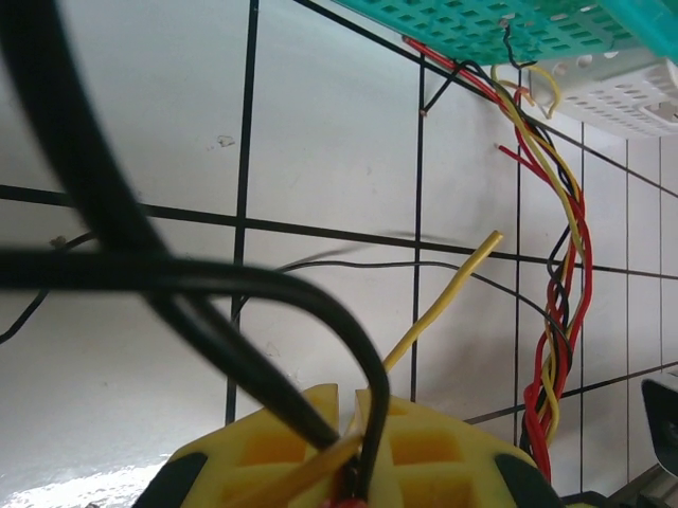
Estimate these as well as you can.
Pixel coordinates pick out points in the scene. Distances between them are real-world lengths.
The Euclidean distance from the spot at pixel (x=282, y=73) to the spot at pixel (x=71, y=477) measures 16 cm.
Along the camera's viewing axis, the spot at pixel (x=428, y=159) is 23 cm out.
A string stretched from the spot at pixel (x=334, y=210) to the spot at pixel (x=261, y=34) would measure 8 cm.
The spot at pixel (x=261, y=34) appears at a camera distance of 17 cm.
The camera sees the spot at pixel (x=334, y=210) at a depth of 19 cm.
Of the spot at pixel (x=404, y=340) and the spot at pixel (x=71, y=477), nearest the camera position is the spot at pixel (x=71, y=477).
